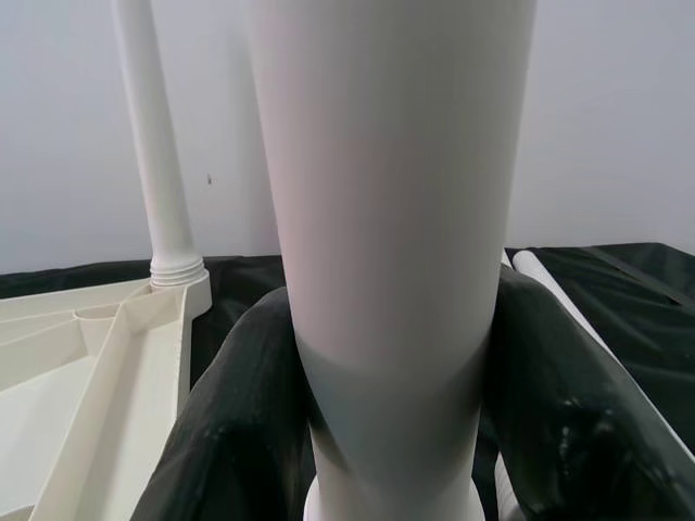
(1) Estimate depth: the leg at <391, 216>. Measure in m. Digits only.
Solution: 0.056
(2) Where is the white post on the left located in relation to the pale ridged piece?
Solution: The white post stands on the corner of the pale ridged piece.
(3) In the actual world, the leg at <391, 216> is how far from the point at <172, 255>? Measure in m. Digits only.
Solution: 0.413
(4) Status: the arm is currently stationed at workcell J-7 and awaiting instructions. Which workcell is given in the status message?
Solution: Workcell J-7
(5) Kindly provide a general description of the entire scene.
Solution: A large white tapered cylinder stands upright in the centre of the view, between two dark gripper fingers. To the left, a pale molded piece with raised ridges has a similar white post at its corner. The surface below is covered in black material, and a plain pale wall fills the background.
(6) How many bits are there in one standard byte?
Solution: Eight bits
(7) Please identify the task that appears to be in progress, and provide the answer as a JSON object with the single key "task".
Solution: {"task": "assembling furniture"}
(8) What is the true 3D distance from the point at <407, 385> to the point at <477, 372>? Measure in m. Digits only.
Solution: 0.014
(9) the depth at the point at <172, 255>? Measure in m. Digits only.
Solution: 0.429
